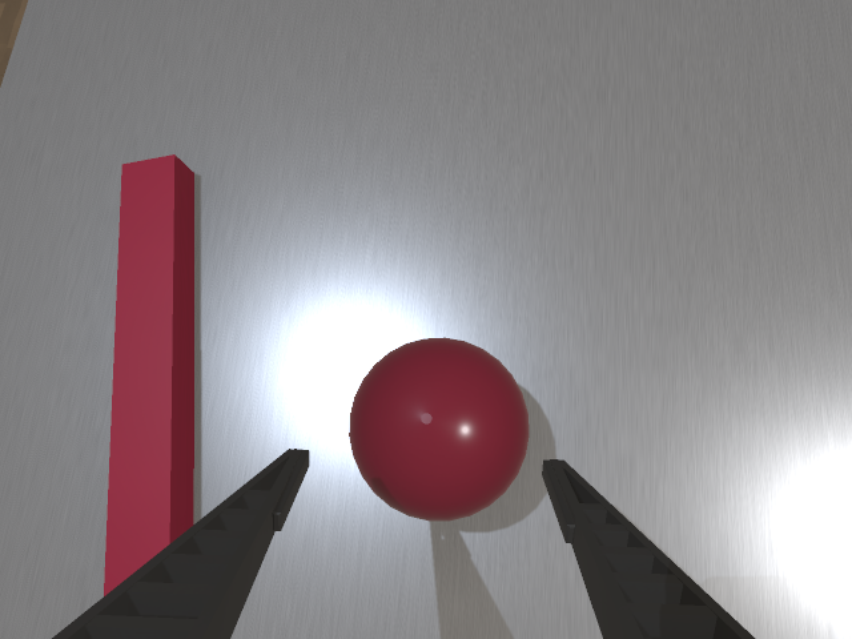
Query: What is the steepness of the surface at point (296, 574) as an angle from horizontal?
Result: Around 0 degrees.
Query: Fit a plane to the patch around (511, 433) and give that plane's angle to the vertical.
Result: Around 34 degrees.
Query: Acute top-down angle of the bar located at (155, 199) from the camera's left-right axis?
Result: Around 83 degrees.
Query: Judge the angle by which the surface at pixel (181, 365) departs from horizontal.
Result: Around 90 degrees.
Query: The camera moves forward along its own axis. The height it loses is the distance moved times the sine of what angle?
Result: Around 73 degrees.
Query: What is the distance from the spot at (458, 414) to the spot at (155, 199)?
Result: Around 7.6 inches.
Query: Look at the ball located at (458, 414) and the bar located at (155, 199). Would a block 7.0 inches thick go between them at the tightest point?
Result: No.
